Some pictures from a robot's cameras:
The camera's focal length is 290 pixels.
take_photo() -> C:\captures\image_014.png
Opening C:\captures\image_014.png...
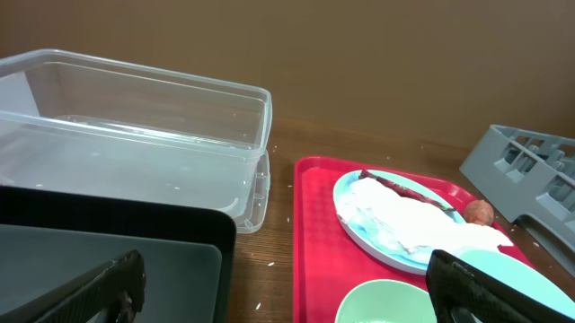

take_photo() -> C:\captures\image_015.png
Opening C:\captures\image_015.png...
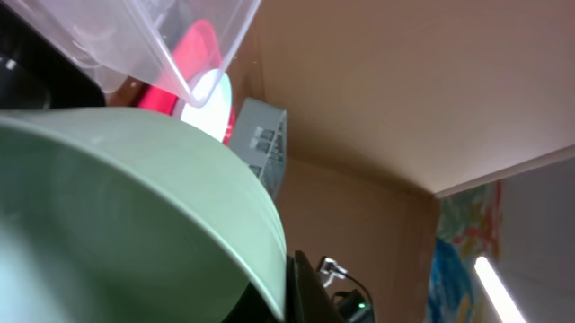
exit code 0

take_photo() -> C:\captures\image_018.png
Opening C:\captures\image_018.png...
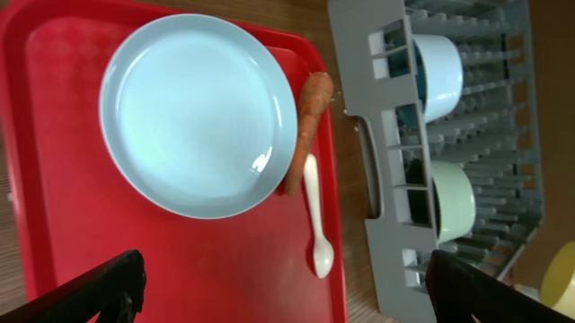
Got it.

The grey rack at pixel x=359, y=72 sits 376 millimeters from the camera.
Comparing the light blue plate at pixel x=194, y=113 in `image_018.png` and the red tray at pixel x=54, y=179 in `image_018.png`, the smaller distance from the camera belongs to the red tray.
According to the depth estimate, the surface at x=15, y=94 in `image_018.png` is 196 millimeters from the camera.
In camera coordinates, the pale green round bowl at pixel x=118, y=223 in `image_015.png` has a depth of 131 millimeters.
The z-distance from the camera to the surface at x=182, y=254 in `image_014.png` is 285 millimeters.
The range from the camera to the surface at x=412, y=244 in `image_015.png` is 1193 millimeters.
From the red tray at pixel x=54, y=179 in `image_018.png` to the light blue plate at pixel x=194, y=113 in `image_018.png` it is 119 millimeters.
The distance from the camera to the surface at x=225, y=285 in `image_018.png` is 292 millimeters.
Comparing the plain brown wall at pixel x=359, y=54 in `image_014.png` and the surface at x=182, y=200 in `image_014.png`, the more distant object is the plain brown wall at pixel x=359, y=54 in `image_014.png`.
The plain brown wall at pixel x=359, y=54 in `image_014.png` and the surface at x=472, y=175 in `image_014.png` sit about 310 millimeters from each other.
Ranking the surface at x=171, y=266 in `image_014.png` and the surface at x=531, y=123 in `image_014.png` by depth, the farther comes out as the surface at x=531, y=123 in `image_014.png`.
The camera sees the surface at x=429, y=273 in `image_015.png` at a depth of 1160 millimeters.
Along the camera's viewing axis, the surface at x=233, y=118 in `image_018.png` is 296 millimeters out.
